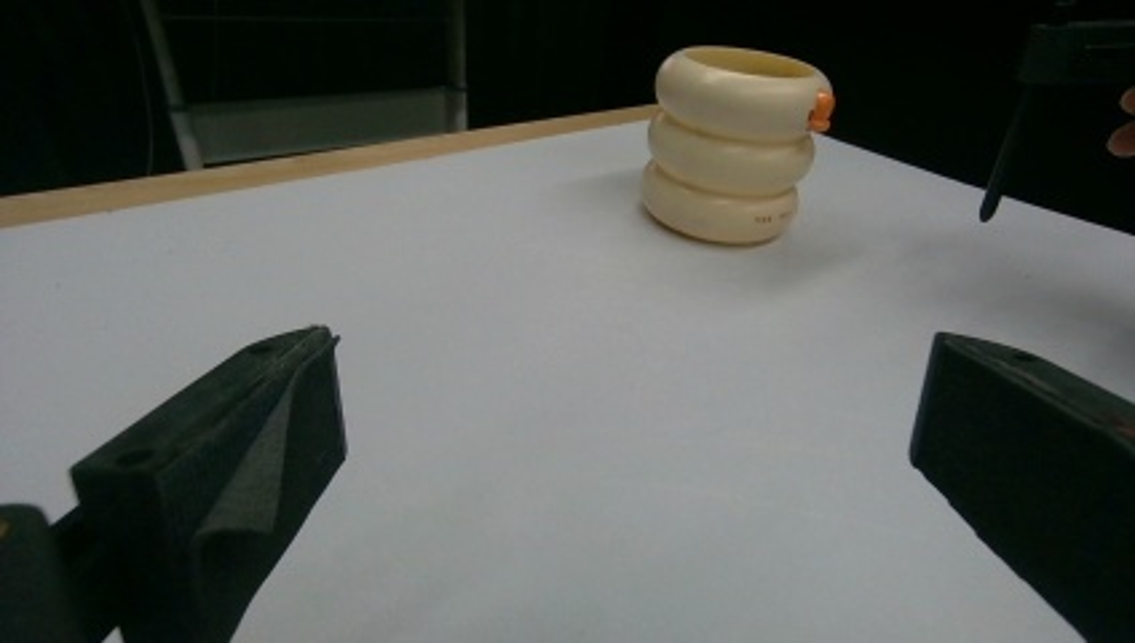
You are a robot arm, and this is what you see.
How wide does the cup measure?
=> 0.097 metres
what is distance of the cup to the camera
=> 0.308 metres
